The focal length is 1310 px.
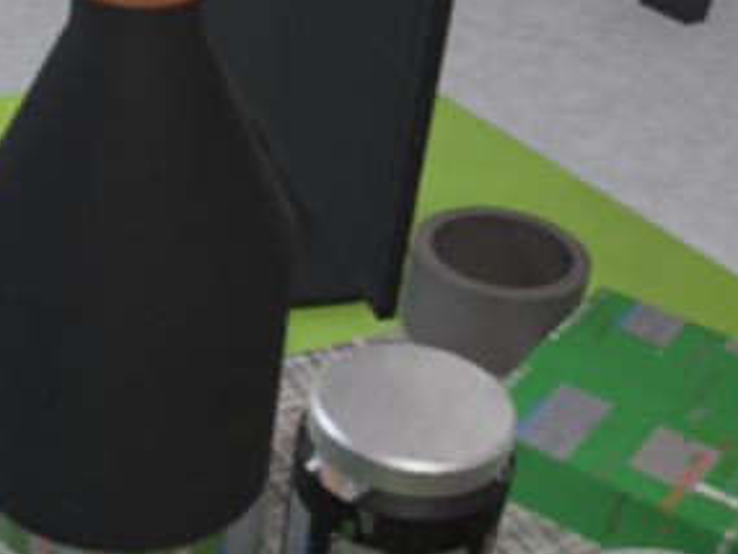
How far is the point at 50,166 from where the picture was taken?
0.302 m

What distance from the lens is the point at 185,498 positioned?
1.112 feet

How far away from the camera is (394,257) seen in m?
0.522

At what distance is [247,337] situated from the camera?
32.4 cm

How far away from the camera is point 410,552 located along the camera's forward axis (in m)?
0.440
